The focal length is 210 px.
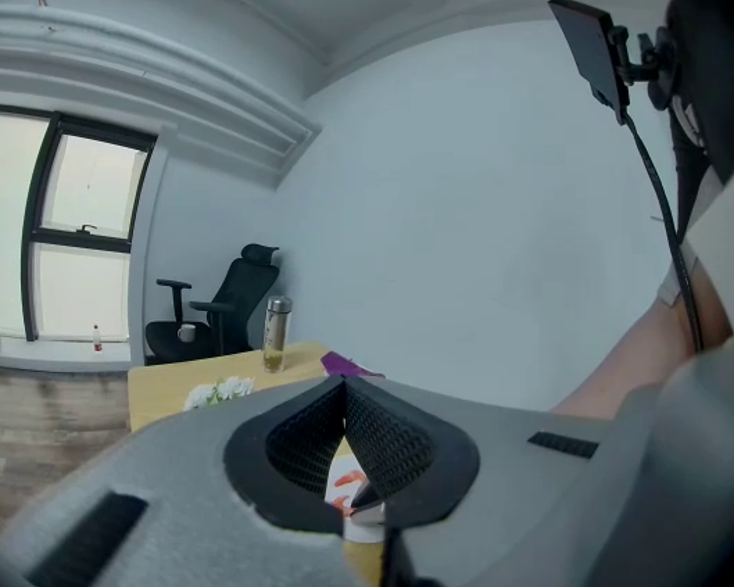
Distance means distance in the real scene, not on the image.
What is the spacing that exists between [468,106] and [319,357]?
49.46 inches

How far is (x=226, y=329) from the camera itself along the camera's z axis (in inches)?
50.09

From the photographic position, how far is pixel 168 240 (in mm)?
1065

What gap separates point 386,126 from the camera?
97.5cm

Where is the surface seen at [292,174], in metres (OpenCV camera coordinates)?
(-0.596, -0.969, 1.470)

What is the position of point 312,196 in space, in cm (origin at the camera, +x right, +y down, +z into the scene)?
(-36.6, -67.0, 131.6)

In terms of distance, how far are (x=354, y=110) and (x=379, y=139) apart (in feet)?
1.292

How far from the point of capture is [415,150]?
0.893m

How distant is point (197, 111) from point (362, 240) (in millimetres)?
1572

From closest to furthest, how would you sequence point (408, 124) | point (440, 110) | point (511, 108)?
point (511, 108), point (440, 110), point (408, 124)

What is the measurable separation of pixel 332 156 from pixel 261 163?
72.8 centimetres

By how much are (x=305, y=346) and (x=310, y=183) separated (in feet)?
3.823

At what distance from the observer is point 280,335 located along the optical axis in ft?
1.675

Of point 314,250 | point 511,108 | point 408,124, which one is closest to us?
point 511,108

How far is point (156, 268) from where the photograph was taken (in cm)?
103.9

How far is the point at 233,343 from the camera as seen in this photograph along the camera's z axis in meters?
1.267

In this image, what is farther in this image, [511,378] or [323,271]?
[323,271]

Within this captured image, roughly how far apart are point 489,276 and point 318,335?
0.986m

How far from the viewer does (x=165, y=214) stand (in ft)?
3.281

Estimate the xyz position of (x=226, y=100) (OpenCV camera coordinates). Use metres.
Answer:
(-0.896, -1.265, 0.862)

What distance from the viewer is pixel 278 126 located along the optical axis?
3.991 feet

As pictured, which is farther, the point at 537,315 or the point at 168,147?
the point at 168,147
